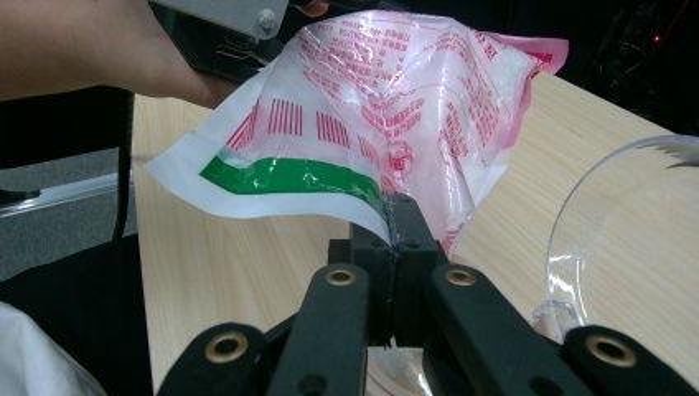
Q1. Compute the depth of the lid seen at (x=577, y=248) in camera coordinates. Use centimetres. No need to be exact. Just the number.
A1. 14

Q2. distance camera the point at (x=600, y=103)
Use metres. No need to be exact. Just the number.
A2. 0.49

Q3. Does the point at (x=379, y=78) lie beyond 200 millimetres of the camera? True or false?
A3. false

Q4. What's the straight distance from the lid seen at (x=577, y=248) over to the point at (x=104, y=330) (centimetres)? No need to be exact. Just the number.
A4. 39

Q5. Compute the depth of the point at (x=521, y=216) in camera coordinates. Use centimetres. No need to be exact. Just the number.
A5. 33

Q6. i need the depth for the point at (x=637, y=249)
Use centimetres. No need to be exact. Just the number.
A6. 30

